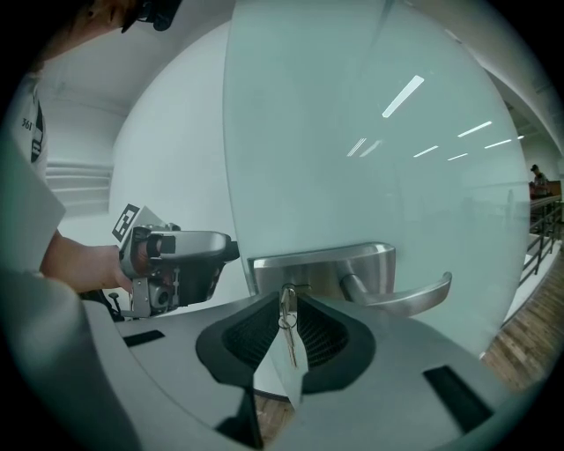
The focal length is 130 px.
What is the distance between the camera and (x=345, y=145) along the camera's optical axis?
5.18 inches

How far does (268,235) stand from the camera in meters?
0.154

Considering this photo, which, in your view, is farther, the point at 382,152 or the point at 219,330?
the point at 382,152

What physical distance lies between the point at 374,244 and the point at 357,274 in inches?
1.50

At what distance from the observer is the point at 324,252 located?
0.447ft

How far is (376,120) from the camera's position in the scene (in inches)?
4.72

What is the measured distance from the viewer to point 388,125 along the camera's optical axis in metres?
0.118

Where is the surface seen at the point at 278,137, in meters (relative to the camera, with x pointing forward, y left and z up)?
(0.141, 0.006, 0.105)

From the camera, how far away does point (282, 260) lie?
14.1cm

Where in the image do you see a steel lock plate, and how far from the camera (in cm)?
[326,265], 13.0 cm

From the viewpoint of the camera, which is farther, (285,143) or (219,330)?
(285,143)

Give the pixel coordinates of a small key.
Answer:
(285,299)

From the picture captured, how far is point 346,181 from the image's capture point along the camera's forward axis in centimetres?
13.6

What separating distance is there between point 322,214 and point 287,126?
114mm

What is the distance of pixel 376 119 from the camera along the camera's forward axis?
120mm

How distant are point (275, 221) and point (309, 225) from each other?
0.130ft

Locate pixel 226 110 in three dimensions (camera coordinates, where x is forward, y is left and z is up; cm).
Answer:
(14.7, 8.4, 16.7)

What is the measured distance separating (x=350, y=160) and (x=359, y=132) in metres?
0.041

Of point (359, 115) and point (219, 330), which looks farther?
point (359, 115)
